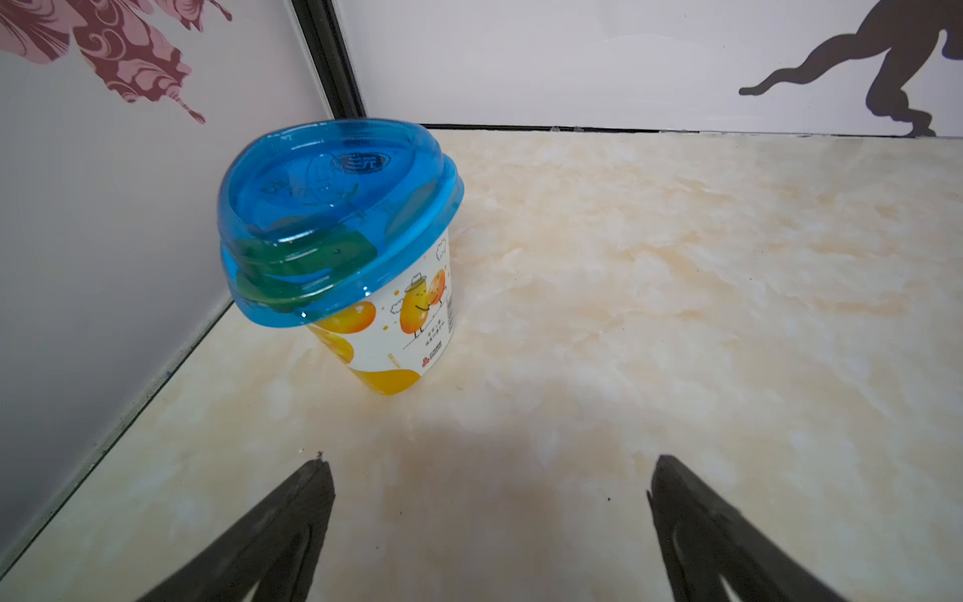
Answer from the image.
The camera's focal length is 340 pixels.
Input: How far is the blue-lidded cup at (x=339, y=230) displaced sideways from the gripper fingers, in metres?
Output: 0.049 m left
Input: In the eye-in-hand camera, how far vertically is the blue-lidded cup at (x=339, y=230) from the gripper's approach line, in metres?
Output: 0.054 m up
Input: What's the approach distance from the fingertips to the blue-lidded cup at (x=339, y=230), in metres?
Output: roughly 0.047 m
